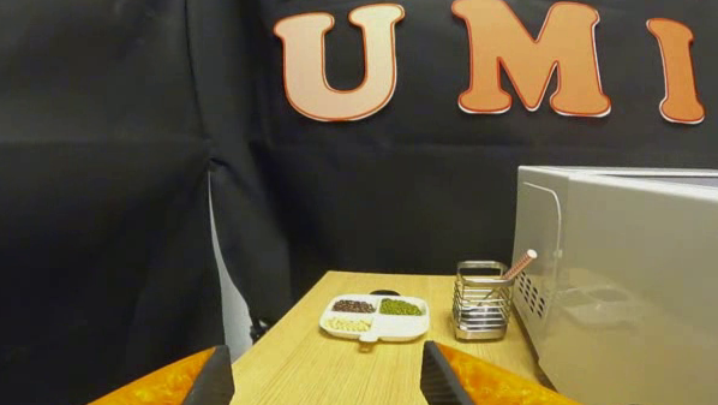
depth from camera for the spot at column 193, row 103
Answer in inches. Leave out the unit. 35.9
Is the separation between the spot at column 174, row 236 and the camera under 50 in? Yes
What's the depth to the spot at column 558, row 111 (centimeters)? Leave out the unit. 78.7
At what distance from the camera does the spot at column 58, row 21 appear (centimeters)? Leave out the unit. 48.2
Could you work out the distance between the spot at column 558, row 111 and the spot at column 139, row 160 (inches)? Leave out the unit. 37.0
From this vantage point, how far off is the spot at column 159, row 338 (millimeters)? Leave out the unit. 728
